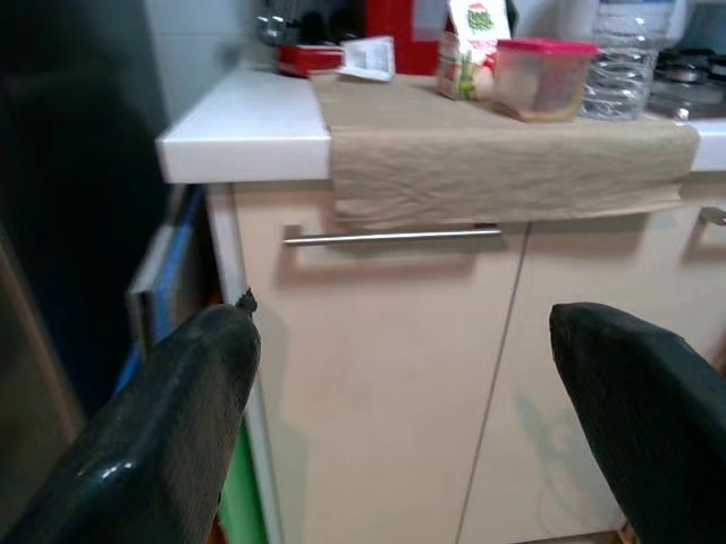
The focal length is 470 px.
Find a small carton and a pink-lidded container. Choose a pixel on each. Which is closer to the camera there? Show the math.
Small carton: pixel (472, 51), depth ~ 49.7 cm
Pink-lidded container: pixel (543, 77), depth ~ 39.9 cm
Depths: 39.9 < 49.7
Closer: pink-lidded container
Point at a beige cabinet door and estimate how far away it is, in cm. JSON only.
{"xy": [386, 373], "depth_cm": 53.2}
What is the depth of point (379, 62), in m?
0.645
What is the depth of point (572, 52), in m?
0.388
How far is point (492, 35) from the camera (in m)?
0.502
